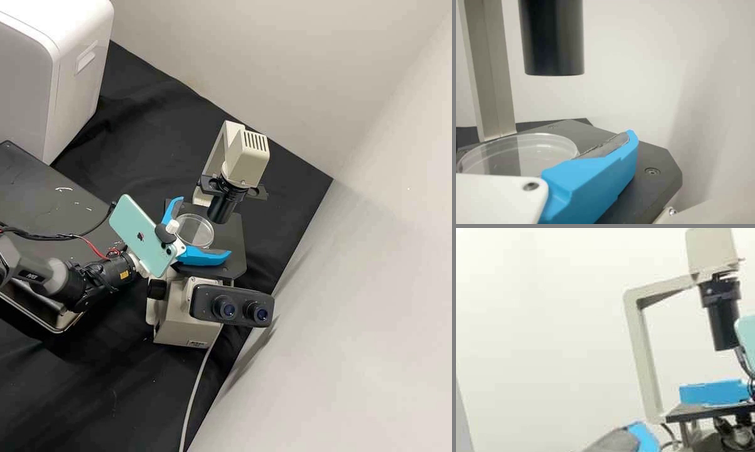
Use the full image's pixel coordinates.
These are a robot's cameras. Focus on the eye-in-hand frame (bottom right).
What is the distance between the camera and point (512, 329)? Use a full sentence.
The camera is separated from point (512, 329) by 1134mm.
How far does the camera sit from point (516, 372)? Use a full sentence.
The range from the camera to point (516, 372) is 1114mm.
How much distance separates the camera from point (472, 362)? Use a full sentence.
The photo places point (472, 362) at a depth of 1038mm.
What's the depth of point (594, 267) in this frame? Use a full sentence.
Along the camera's viewing axis, point (594, 267) is 1124mm out.
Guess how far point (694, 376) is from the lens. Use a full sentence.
From the viewpoint of this photo, point (694, 376) is 1015mm away.
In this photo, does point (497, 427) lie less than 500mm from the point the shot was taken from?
nope
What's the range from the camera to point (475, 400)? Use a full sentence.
The camera sees point (475, 400) at a depth of 1020mm.
